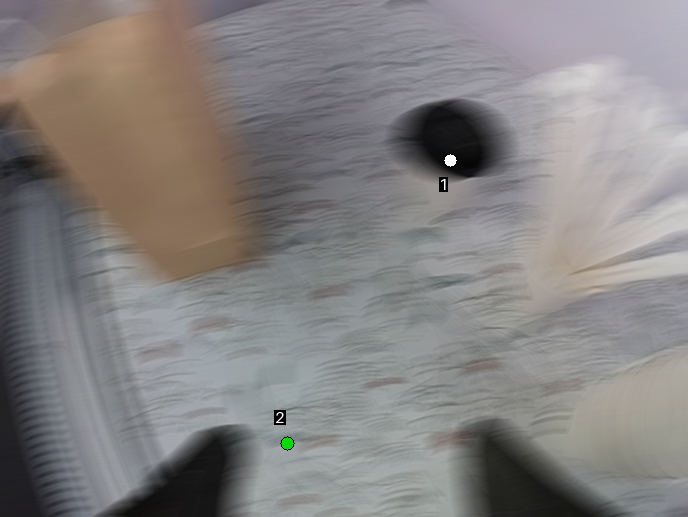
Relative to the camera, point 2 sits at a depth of 29.5 cm.
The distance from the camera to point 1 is 28.7 cm.
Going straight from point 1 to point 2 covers 27.8 cm.
